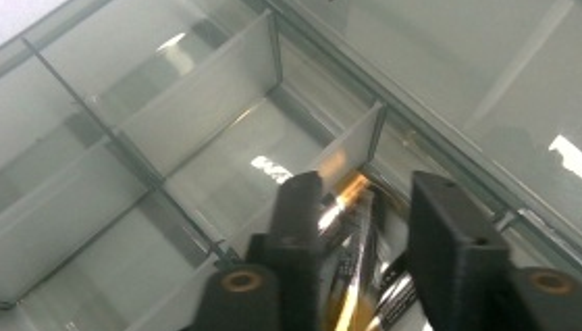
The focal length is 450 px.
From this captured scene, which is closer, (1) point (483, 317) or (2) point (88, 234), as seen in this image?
(1) point (483, 317)

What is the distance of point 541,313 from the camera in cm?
6.0

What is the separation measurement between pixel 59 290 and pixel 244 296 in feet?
0.39

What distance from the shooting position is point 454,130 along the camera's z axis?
169 millimetres

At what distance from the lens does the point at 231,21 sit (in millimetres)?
197

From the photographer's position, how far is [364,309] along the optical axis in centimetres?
13.2

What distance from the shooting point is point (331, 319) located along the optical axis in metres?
0.13

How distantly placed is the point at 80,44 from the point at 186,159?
5.3 centimetres

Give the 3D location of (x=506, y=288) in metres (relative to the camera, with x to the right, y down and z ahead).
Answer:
(0.034, 0.020, 0.069)

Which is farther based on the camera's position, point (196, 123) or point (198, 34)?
point (198, 34)

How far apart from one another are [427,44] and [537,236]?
0.10m

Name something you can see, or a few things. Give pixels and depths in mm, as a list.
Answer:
- gold-and-black battery [354,255]: 134 mm

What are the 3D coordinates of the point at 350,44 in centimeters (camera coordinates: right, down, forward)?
(2.4, -4.8, 18.3)

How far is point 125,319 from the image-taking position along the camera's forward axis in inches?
6.01

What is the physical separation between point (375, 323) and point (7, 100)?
0.459ft

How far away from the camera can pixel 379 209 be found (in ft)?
0.50

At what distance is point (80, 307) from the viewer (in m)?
0.15

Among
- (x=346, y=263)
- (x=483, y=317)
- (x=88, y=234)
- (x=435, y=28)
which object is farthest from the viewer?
(x=435, y=28)
